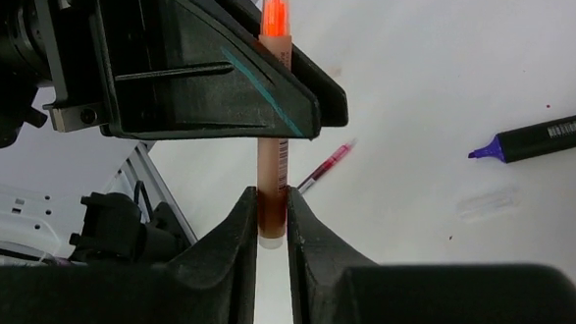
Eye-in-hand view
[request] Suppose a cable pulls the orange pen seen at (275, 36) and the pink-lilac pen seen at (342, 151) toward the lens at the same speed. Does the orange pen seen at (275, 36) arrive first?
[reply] Yes
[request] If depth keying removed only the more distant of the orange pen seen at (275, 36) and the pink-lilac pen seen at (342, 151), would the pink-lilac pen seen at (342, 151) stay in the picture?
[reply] No
